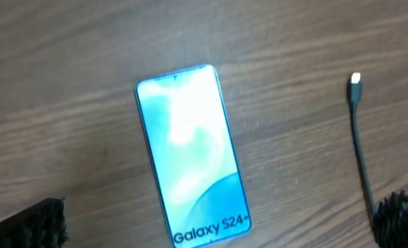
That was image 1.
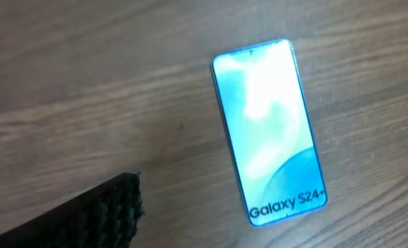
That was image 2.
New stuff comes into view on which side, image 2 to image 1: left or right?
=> right
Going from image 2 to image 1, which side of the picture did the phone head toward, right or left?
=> left
